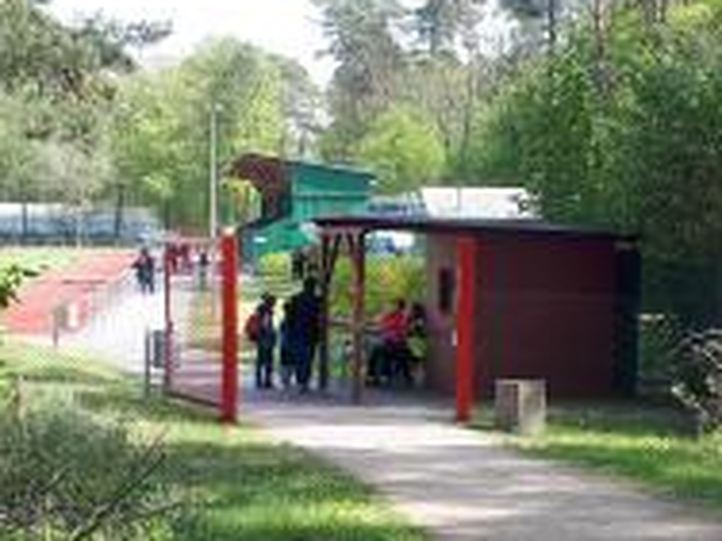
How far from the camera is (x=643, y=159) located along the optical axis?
74.5 ft

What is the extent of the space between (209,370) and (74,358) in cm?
436

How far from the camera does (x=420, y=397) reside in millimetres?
24992

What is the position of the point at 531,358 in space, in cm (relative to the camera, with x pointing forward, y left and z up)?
(2417, -225, -116)

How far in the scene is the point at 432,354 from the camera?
85.5 ft

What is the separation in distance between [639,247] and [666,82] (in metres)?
2.28

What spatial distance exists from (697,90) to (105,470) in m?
11.8

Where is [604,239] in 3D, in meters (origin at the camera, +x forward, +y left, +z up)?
(24.25, -3.21, 0.40)

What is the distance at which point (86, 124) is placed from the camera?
33787 millimetres

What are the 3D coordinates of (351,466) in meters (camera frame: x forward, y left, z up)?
(16.37, 0.08, -1.74)

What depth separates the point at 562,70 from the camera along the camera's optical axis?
113 feet

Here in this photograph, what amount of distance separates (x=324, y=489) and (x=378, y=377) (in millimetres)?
12196

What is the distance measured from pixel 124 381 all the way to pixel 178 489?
13087 millimetres

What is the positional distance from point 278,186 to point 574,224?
11.2m

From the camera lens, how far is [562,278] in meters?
24.3

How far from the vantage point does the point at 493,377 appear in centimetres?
2419

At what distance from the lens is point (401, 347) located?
26.3 meters

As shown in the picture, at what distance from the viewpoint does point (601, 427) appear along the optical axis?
67.3 feet
